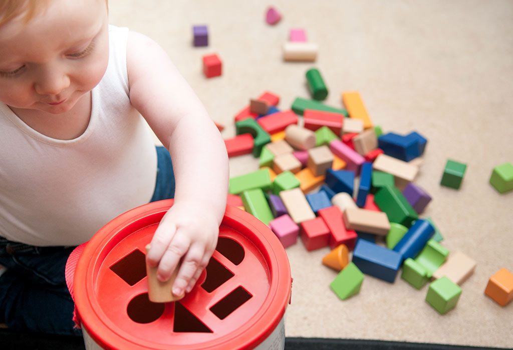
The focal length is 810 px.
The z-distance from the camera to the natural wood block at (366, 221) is 34.9 inches.
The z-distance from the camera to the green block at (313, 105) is 41.5 inches.
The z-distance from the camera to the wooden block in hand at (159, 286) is 23.7 inches.
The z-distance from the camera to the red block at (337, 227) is 35.2 inches.
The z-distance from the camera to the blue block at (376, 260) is 33.7 inches.
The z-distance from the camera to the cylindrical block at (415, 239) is 34.6 inches.
